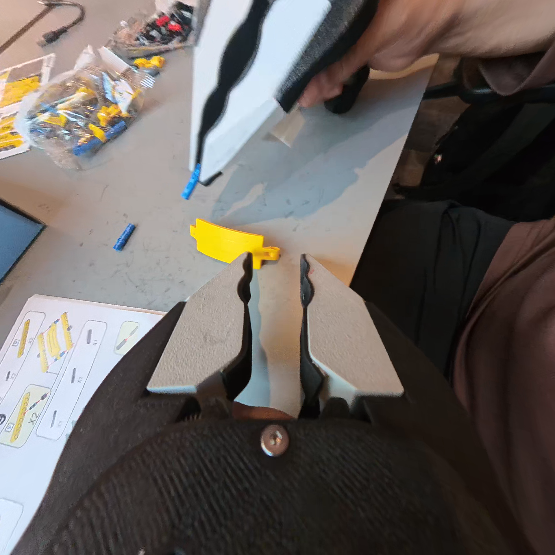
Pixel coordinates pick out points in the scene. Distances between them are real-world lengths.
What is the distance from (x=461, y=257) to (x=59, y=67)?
0.536 metres

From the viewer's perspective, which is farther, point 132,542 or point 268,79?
point 268,79

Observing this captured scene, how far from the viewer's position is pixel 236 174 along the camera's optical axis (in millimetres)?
197

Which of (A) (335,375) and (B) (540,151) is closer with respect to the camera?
(A) (335,375)

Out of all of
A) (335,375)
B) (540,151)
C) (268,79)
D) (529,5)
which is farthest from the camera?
(540,151)

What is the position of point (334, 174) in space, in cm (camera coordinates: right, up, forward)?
(4.5, 8.1, 18.3)

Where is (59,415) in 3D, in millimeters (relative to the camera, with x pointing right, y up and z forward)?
(-136, -86, 145)

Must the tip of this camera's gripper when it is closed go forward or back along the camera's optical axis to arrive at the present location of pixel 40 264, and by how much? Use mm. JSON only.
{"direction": "forward", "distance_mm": 41}

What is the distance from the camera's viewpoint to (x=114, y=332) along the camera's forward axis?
16.1 cm

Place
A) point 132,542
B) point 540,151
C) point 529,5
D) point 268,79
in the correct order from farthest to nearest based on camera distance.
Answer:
point 540,151 → point 529,5 → point 268,79 → point 132,542

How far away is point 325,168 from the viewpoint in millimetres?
186

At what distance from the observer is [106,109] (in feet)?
0.760

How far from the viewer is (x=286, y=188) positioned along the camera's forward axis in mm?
185

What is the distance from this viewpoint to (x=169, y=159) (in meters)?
0.215

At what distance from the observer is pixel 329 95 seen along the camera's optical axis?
0.173 m

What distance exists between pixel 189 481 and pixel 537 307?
0.748ft

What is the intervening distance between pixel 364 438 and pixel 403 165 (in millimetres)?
1164

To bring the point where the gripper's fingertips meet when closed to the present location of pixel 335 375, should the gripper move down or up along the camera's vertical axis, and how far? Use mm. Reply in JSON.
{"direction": "down", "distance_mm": 43}

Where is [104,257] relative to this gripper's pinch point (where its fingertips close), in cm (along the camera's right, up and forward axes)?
(-13.8, 0.1, 3.4)

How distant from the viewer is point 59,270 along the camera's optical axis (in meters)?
0.189

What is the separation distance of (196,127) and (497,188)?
807 millimetres

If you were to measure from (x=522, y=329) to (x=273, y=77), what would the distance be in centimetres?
22.4

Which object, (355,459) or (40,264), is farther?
(40,264)

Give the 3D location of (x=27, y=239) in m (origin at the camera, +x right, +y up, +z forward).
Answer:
(-0.212, 0.032, 0.198)

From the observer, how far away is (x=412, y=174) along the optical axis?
37.28 inches

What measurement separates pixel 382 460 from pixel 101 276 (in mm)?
211

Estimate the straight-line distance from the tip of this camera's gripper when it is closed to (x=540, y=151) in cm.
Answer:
74.2
